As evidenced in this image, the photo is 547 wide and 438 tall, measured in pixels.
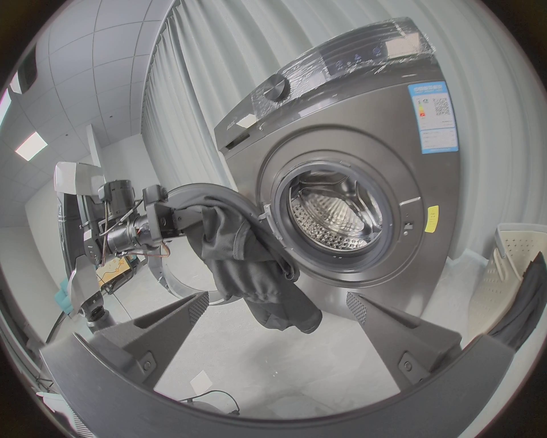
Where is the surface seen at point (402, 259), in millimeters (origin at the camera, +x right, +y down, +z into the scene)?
(301, 95, 272)

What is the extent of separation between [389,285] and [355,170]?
32.2 cm

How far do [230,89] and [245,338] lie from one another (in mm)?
1439

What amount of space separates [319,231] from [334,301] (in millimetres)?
284

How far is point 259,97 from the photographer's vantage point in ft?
0.943

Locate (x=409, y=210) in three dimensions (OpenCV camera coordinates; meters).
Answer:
(0.264, -0.016, 0.224)

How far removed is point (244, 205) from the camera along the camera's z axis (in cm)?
44.3

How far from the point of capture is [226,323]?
70.7 cm

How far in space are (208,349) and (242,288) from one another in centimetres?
71.0

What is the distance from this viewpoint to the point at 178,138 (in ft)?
4.817

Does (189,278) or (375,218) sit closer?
(189,278)

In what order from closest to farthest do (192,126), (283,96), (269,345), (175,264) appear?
(283,96), (175,264), (269,345), (192,126)

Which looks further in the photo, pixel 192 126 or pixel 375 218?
pixel 192 126

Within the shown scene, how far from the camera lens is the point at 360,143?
22.8cm

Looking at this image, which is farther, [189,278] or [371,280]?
[189,278]

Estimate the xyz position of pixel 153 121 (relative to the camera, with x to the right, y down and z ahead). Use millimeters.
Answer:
(-2134, -1717, 1857)

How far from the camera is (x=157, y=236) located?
0.529ft

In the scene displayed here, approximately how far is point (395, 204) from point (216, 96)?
124.8 cm

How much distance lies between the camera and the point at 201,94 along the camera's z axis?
0.889 metres

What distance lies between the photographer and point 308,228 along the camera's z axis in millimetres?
569

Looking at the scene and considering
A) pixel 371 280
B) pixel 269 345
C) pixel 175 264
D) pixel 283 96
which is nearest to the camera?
pixel 283 96

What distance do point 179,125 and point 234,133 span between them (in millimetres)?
1559

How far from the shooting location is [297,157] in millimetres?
333
